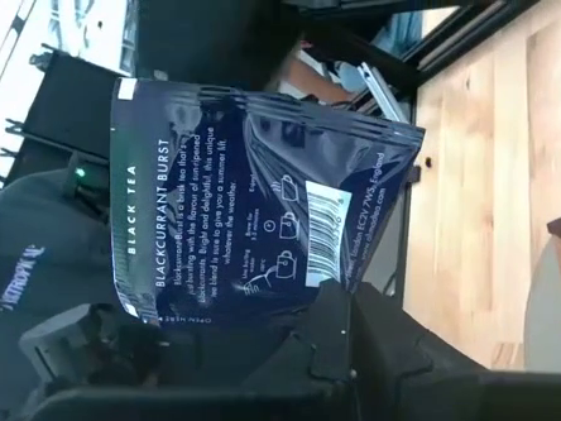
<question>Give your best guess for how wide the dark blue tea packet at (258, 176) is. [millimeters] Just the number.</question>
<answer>78</answer>
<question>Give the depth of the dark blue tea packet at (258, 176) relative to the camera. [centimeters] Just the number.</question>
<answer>11.7</answer>
